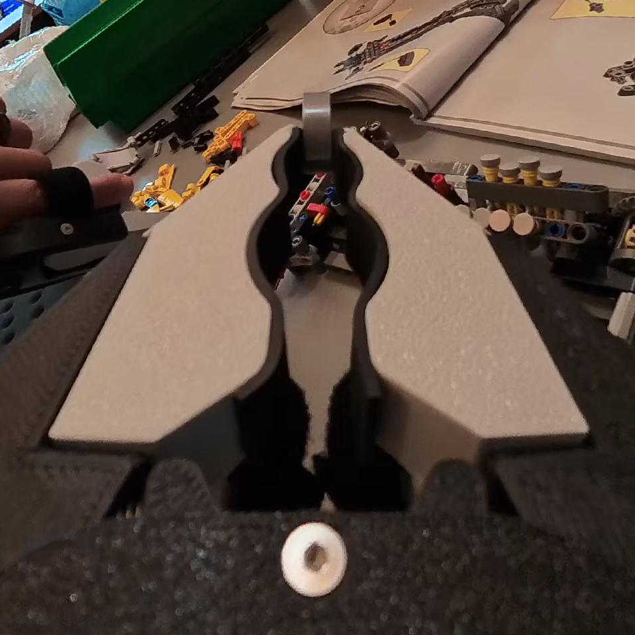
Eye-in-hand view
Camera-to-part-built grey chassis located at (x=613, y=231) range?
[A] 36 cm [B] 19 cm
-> B
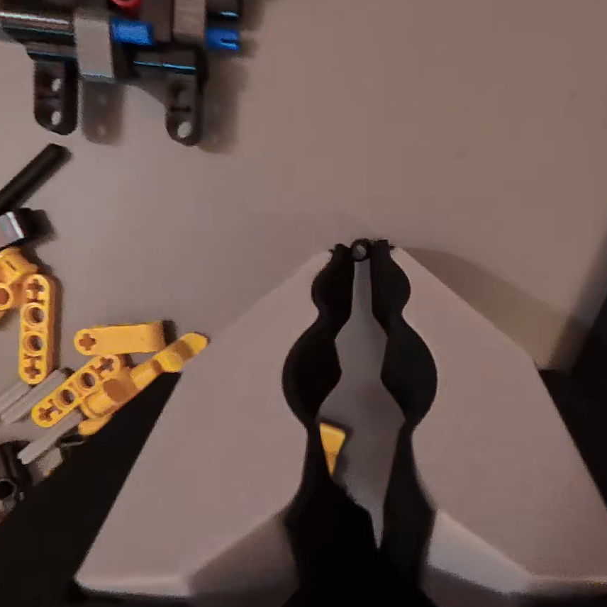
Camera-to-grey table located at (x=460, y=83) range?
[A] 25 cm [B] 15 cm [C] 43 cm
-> B
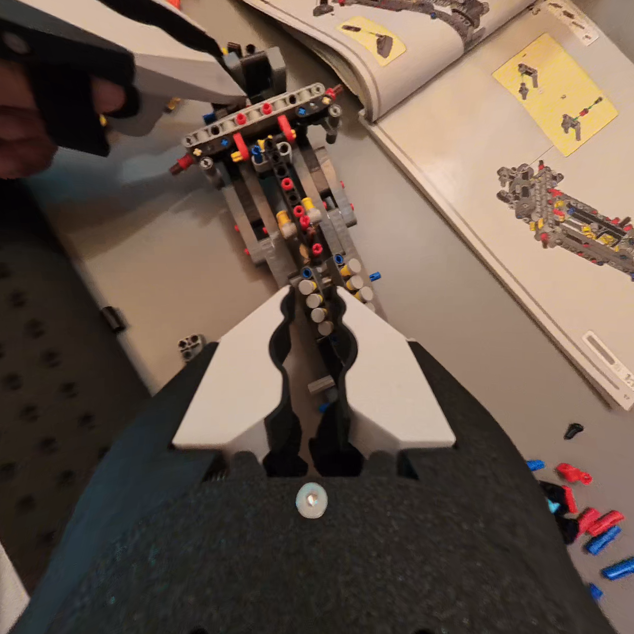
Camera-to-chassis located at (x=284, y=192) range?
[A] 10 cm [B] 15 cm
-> B
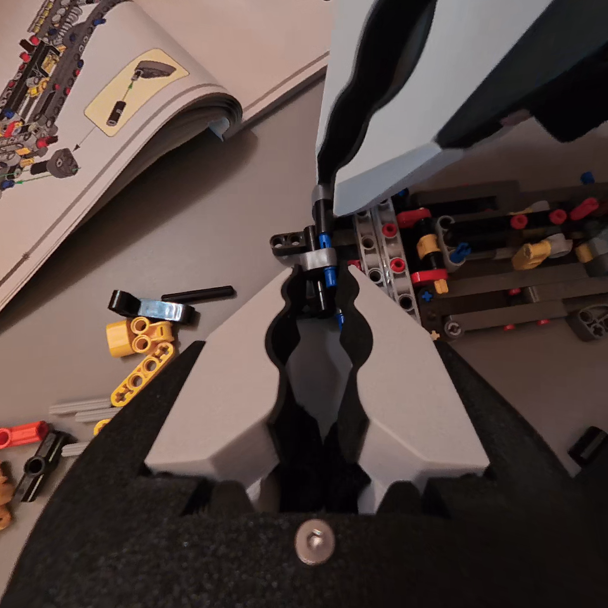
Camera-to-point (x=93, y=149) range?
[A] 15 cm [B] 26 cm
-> A
